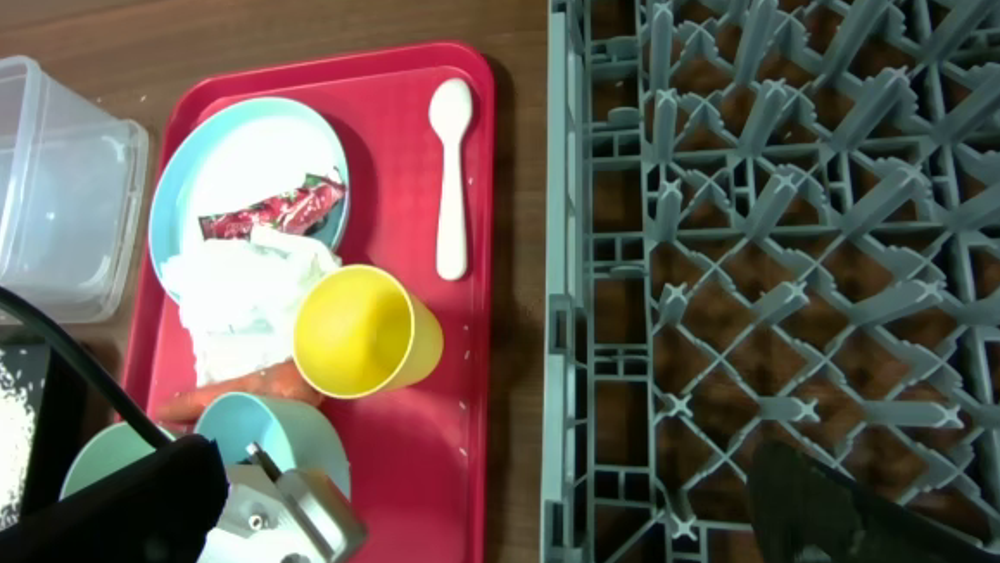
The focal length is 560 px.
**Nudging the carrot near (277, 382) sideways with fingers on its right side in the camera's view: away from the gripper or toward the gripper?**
away from the gripper

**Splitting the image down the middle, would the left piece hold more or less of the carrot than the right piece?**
more

